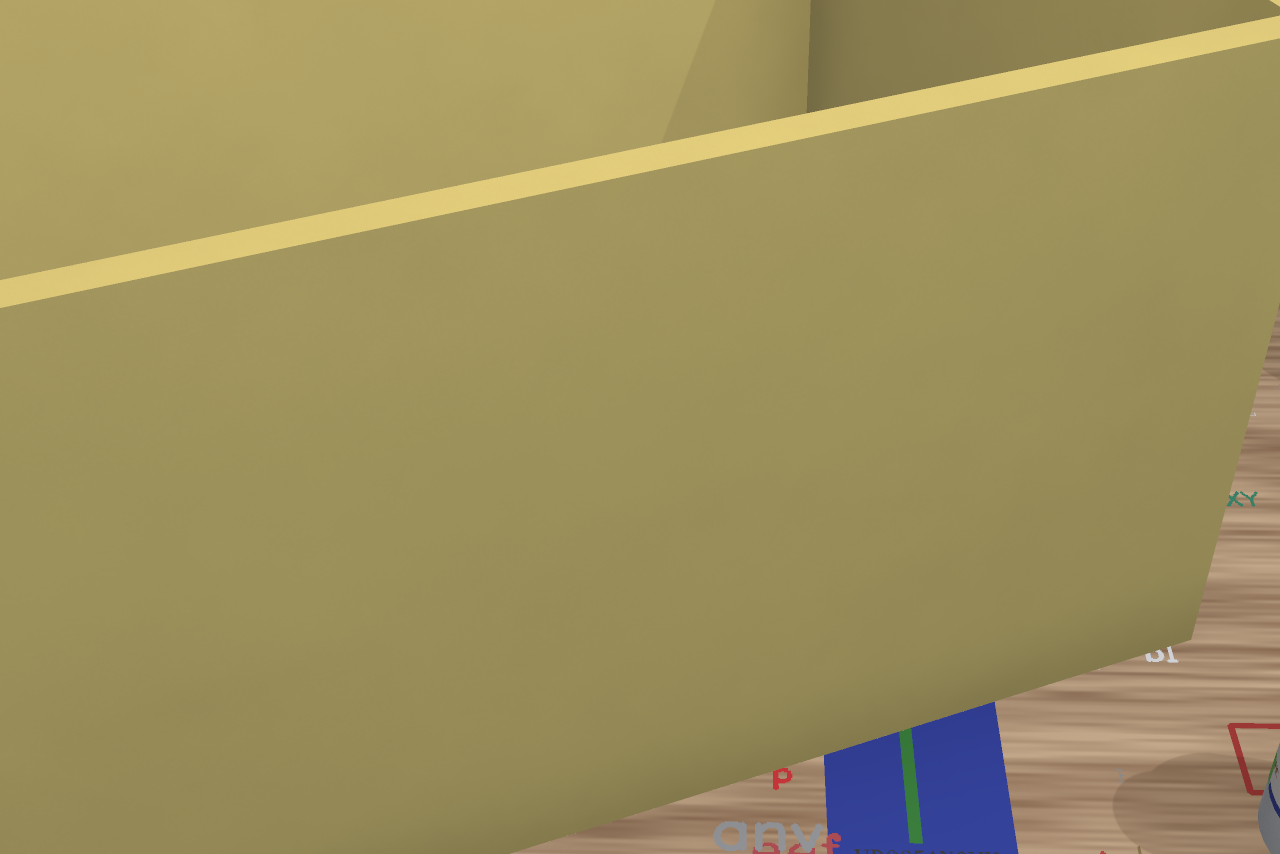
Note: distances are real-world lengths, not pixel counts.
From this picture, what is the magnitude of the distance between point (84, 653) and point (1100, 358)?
0.273 metres

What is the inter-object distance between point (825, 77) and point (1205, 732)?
318 mm

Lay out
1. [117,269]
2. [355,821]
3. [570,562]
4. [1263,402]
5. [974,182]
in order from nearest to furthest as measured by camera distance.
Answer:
[117,269] → [974,182] → [570,562] → [355,821] → [1263,402]

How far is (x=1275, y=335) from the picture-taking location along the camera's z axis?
26.34 inches

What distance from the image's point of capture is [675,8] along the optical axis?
66.2 centimetres

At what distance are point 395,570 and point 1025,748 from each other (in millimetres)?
220

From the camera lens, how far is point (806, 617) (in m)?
0.463

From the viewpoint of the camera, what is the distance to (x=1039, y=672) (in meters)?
0.520

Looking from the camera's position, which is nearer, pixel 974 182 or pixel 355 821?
pixel 974 182

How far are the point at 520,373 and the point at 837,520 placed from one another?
0.113 metres

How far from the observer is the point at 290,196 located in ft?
2.140

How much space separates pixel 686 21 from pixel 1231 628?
12.62 inches

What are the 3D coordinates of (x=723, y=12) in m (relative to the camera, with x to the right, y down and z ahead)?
(0.035, -0.172, 0.671)

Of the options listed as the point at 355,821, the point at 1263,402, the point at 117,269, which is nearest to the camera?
the point at 117,269

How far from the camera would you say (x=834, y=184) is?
1.229ft

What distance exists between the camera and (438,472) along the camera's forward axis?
0.385 metres

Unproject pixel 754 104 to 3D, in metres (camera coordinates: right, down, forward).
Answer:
(0.050, -0.140, 0.703)

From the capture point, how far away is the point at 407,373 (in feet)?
1.196

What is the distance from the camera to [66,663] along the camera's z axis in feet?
1.247

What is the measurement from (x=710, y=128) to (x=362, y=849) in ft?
1.201

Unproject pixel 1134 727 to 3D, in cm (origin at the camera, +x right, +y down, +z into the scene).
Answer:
(15.6, 9.5, 51.0)

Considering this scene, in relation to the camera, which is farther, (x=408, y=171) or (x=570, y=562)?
(x=408, y=171)

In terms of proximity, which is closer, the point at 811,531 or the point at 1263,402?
the point at 811,531
